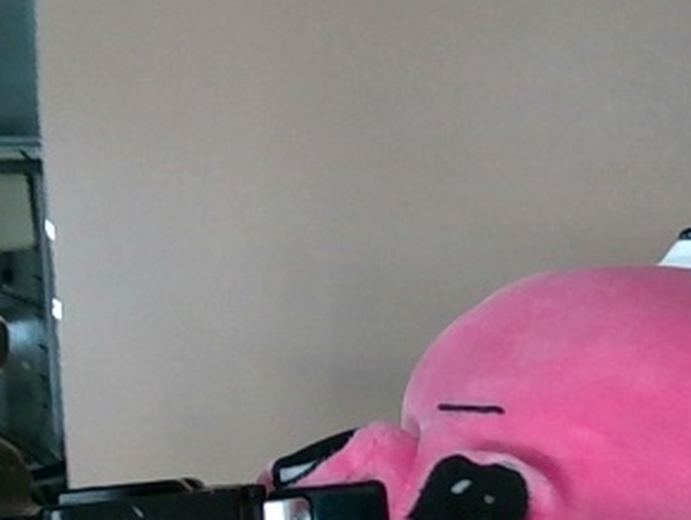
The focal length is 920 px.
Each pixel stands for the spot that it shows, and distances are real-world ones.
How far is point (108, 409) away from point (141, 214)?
1.160 ft

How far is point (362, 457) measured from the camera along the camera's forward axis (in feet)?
1.049

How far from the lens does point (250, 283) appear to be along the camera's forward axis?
111.6cm

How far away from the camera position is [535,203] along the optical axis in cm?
75.2

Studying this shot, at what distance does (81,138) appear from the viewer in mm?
1476

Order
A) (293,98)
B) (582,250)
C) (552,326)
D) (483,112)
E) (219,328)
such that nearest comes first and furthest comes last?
(552,326), (582,250), (483,112), (293,98), (219,328)

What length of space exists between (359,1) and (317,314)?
0.330 metres

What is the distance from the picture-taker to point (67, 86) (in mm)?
1498

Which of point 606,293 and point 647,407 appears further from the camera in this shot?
point 606,293

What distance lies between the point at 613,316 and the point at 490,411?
50 mm

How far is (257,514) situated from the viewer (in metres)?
0.317

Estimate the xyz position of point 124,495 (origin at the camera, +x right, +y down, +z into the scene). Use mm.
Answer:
(-74, 79, 314)

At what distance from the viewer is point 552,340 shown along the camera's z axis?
27.8 cm

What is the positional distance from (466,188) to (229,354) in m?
0.475

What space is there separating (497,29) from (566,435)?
57.1 centimetres

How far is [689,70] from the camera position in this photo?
62.9cm

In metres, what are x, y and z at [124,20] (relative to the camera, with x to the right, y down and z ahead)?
(-0.298, -0.326, 1.318)

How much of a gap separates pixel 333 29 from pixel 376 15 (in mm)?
69

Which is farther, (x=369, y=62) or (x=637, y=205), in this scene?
(x=369, y=62)

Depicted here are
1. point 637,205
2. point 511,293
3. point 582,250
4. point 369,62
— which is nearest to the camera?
point 511,293

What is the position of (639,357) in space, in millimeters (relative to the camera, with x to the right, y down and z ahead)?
(88, 29, 266)

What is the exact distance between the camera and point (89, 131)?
1.448 metres

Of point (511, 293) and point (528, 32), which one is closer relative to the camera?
point (511, 293)
